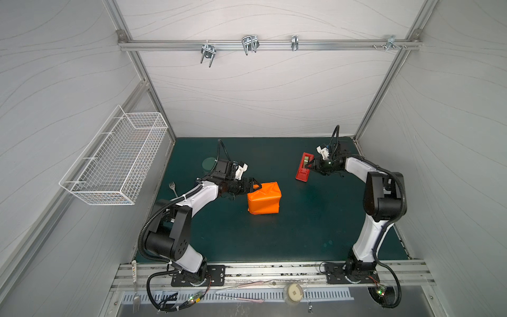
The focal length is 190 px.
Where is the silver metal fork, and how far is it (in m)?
(172, 185), 0.999 m
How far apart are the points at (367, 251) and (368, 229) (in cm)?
7.7
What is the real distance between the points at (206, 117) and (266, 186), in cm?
59.3
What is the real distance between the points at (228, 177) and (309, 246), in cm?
45.2
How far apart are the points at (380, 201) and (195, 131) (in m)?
1.048
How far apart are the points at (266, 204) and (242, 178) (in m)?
0.164
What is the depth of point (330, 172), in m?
0.881
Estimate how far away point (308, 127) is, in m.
1.225
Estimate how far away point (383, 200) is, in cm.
53.9
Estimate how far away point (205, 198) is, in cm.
58.3
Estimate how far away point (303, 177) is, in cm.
101.8
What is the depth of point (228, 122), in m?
1.193
